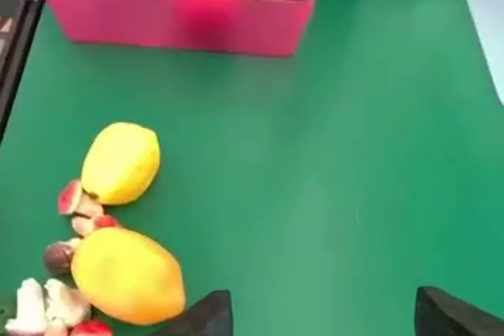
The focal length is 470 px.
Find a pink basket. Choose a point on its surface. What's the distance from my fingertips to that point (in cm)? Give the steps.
Where the fingertips would meet: at (315, 314), depth ~ 10.9 cm
Pink basket: at (117, 13), depth ~ 43.9 cm
Ahead = object depth - fingertip depth = 43.9 - 10.9 = 33.0 cm
Right of the fingertips ~ -15.5 cm
Down from the fingertips ~ -22.8 cm
Straight-line distance = sqrt(ahead**2 + right**2 + down**2) = sqrt(33.0**2 + (-15.5)**2 + (-22.8)**2) = 43.0 cm
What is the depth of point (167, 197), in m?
0.384
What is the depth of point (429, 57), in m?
0.529
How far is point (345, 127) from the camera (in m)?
0.454
